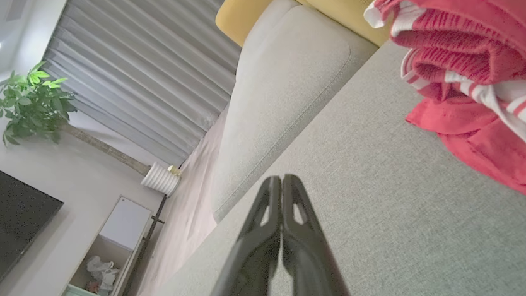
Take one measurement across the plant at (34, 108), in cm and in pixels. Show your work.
True span ≈ 67.6 cm
Opposite edges: (23, 75), (45, 138)
Apparent span = √((45 − 23)² + (138 − 75)²) = 67 px
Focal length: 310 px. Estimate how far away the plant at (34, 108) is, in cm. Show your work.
Distance from the camera = focal length × true span / apparent span = 310 × 67.6 / 67 = 312.8 cm
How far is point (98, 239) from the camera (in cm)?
257.4
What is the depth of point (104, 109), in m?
4.04
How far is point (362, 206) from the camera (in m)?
0.26
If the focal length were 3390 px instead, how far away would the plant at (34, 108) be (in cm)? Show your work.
Distance from the camera = focal length × true span / apparent span = 3390 × 67.6 / 67 = 3420.4 cm
